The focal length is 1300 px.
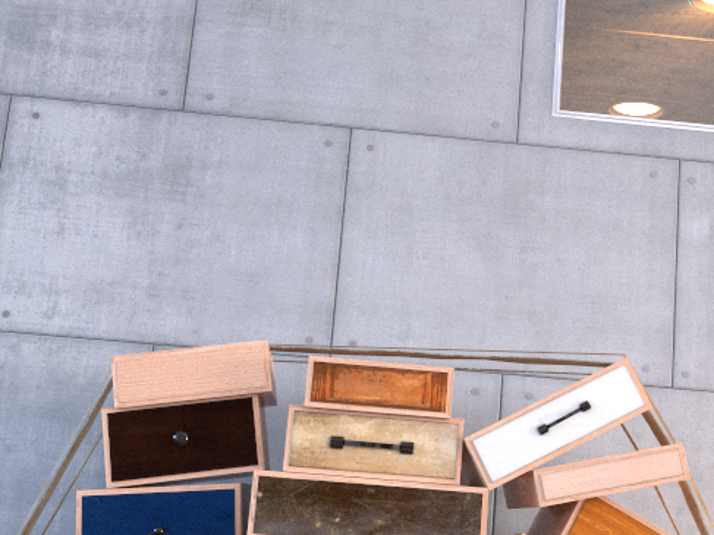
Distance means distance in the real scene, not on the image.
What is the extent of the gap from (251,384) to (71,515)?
93 cm

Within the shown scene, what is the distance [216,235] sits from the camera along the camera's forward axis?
3801mm

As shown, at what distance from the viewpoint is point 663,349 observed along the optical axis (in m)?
3.78

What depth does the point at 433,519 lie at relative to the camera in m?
2.90

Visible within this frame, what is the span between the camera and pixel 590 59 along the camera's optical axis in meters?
4.06

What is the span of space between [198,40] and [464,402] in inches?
52.7

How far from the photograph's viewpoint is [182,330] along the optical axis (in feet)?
12.3

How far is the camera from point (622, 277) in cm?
382

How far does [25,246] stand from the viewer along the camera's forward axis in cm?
378

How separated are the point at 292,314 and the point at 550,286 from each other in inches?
29.9

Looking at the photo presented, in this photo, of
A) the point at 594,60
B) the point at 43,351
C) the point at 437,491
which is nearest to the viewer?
the point at 437,491

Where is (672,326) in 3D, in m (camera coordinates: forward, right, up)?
(3.79, 0.93, -0.17)

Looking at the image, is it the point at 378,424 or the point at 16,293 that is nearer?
the point at 378,424

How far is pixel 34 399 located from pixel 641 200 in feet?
6.08

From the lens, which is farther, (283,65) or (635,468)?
(283,65)

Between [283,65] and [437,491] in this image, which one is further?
[283,65]

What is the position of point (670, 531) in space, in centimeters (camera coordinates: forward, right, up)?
(368, 89, -75)

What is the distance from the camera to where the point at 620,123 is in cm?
391

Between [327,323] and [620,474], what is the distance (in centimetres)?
112

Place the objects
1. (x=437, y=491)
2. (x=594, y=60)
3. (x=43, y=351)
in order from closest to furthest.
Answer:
(x=437, y=491), (x=43, y=351), (x=594, y=60)

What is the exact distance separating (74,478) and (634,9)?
2.22 meters

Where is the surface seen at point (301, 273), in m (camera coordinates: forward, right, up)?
(3.79, -0.16, -0.02)

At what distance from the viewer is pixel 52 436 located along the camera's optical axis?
3.68 meters
